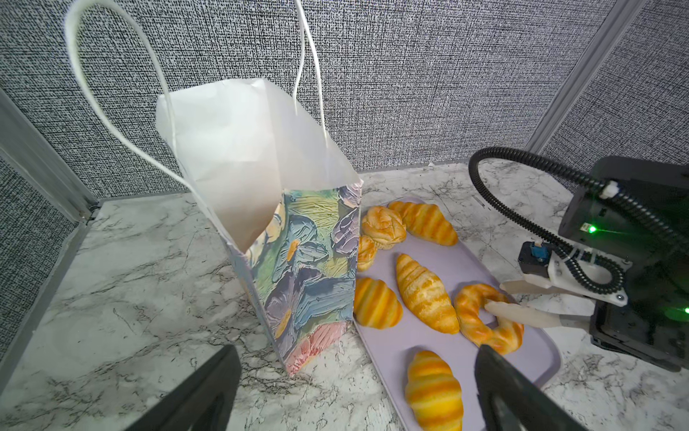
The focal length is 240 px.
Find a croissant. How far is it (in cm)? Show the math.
Pixel: (420, 284)
Edge pixels: (405, 304), (444, 287)
Apparent span = sqrt((444 - 405)**2 + (304 - 287)**2) = 43 px
True span ~ 6.7 cm
Distance from the camera = focal length * true span / apparent span = 240 * 6.7 / 43 = 37.4 cm
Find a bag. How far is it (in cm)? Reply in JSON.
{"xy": [273, 183], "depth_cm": 36.9}
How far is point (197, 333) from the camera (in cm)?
34.7
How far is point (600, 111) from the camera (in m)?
0.625
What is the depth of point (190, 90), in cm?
24.3
